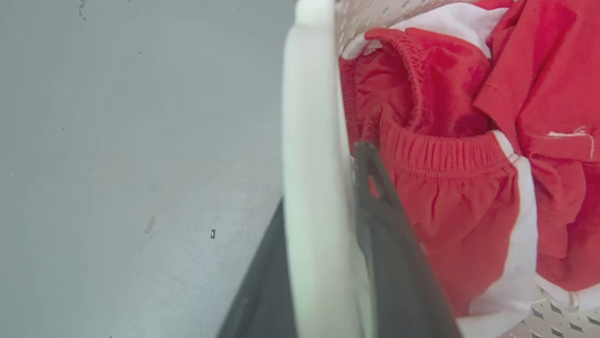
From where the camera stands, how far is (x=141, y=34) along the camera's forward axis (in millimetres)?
418

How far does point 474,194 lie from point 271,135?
0.832ft

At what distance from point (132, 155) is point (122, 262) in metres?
0.110

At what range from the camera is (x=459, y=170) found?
0.548 ft

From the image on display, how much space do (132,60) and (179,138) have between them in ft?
0.359

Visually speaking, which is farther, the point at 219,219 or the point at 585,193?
the point at 219,219

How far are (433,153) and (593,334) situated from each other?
171 mm

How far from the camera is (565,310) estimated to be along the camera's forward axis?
0.225m

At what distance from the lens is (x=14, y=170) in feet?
1.372

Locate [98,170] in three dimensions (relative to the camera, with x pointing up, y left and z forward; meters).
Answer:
(-0.001, 0.213, 0.407)

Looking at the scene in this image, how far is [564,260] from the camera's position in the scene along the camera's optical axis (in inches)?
8.67

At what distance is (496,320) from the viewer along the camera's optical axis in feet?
0.652

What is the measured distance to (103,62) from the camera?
422mm

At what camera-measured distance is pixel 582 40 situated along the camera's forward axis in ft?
0.585

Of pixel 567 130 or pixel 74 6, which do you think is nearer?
pixel 567 130

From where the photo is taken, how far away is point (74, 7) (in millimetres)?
434

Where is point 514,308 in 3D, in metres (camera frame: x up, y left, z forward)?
(-0.083, -0.126, 0.201)

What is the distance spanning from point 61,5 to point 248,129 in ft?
0.912

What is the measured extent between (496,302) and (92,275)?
38.5 cm

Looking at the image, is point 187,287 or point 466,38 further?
point 187,287

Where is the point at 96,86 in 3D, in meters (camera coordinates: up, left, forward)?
(0.093, 0.226, 0.418)
